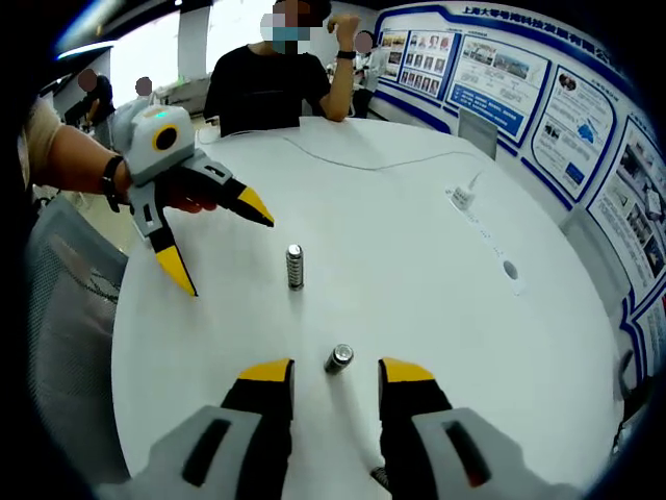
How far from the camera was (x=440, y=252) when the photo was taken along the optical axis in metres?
0.29

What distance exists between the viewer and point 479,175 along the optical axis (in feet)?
1.77

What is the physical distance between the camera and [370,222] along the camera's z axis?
1.017 feet

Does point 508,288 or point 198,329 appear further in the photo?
point 508,288

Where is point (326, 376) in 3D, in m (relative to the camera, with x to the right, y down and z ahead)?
(-0.010, 0.105, 0.174)

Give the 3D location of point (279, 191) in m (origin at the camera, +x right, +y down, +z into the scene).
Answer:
(-0.092, -0.106, 0.331)

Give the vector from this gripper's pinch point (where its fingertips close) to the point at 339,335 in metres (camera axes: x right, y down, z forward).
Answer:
(-0.002, 0.013, 0.076)

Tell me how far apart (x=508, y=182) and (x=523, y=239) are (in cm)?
37.5

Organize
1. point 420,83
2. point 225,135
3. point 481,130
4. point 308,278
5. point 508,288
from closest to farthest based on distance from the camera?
1. point 308,278
2. point 508,288
3. point 225,135
4. point 481,130
5. point 420,83

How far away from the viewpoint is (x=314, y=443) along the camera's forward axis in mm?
134

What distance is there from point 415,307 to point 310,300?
0.381ft

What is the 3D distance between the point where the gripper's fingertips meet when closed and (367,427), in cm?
9.0

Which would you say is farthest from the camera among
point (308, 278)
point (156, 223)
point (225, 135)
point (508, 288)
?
point (225, 135)

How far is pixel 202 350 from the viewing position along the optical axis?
0.17 m

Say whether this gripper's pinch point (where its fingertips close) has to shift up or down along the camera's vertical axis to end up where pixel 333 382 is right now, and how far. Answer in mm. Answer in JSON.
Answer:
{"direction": "down", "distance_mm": 48}

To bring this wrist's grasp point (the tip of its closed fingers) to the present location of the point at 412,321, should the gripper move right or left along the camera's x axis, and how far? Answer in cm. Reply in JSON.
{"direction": "right", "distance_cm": 7.7}

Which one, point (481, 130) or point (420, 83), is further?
point (420, 83)

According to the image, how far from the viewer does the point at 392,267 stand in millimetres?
263

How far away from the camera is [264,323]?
19.8cm

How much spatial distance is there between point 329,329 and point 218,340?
0.11 metres

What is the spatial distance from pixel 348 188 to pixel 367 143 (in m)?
0.24

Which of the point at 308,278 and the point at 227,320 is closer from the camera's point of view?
the point at 227,320

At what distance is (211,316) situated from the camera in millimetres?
191

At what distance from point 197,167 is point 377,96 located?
169.65 inches

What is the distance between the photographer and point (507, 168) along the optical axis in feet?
4.88

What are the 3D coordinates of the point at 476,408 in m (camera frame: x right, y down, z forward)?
(0.148, 0.161, 0.157)
